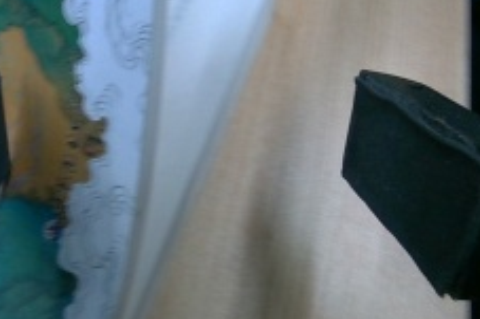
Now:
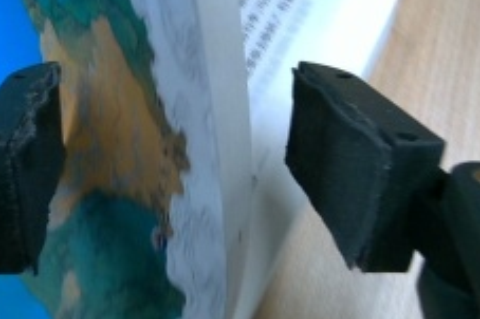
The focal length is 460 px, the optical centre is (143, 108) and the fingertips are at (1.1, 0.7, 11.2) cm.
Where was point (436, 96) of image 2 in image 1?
[315, 71]
